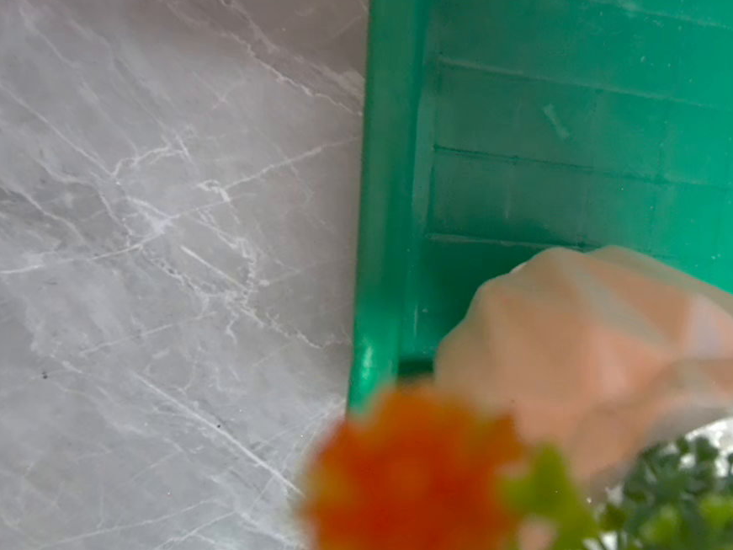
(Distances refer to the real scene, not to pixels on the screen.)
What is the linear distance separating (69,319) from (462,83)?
13.9 centimetres

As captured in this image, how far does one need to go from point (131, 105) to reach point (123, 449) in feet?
0.332

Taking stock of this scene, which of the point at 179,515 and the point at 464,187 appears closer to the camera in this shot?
the point at 464,187

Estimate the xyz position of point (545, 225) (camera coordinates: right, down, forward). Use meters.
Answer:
(0.062, -0.017, 0.191)

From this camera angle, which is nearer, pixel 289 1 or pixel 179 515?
pixel 289 1

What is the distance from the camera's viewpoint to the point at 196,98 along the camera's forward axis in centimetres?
19.3

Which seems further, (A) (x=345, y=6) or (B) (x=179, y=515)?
(B) (x=179, y=515)

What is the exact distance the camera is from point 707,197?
187 millimetres

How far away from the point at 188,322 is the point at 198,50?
3.07 inches

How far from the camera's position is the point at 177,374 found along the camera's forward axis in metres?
0.206

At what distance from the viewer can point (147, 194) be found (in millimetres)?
198

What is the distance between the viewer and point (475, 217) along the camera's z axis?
0.628ft

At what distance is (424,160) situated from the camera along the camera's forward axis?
7.45 inches

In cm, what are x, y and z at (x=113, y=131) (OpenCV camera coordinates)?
(-7.0, -3.9, 19.5)

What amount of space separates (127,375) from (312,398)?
56 millimetres

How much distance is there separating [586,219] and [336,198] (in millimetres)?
86

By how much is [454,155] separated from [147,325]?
0.359 ft

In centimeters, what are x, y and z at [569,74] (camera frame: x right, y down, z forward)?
(6.8, -6.4, 18.3)

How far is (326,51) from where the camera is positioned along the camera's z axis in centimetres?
18.9

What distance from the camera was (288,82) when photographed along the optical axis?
19.1 cm

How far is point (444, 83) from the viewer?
0.186 metres
